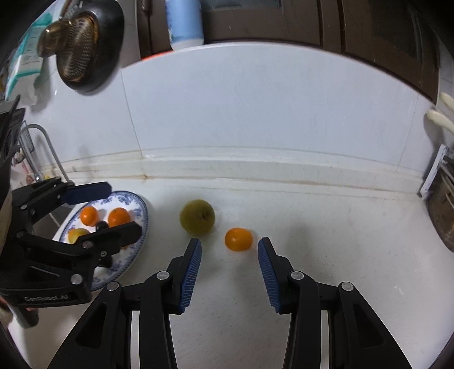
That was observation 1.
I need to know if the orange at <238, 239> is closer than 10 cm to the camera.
No.

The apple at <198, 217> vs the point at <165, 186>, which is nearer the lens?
The apple at <198, 217>.

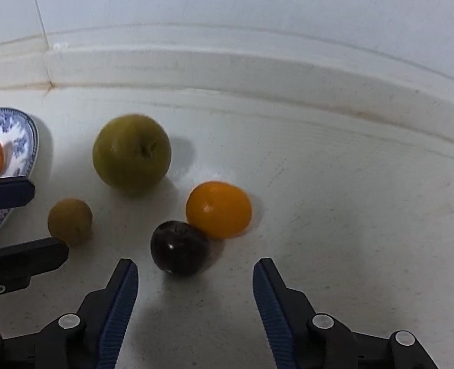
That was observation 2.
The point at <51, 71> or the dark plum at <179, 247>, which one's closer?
The dark plum at <179, 247>.

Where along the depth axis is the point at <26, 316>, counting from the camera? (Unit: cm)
Around 12.2 cm.

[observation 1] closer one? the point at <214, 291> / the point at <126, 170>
The point at <214, 291>.

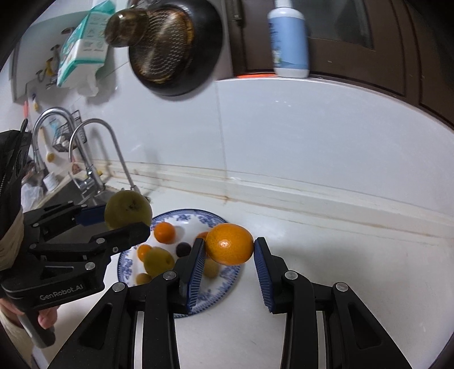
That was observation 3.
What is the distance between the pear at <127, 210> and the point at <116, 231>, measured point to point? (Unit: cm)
Around 2.8 cm.

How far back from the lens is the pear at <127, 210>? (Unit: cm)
Around 13.8 cm.

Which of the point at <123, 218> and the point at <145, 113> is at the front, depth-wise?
The point at <123, 218>.

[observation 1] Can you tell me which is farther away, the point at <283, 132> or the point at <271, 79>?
The point at <283, 132>.

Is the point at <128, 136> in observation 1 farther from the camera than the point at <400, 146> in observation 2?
Yes.

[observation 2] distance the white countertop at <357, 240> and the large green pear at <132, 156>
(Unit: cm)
Around 14.4 cm.

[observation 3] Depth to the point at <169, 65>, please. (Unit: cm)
Around 22.4 cm.

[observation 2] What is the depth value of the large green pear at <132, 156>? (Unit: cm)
Around 15.7 cm.

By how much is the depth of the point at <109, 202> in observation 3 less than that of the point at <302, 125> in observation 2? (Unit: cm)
10.4 cm.

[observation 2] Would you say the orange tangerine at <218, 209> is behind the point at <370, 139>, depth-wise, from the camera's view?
No.

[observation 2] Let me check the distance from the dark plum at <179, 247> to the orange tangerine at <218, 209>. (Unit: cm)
Around 2.9 cm.

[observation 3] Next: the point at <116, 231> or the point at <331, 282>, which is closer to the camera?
The point at <116, 231>.

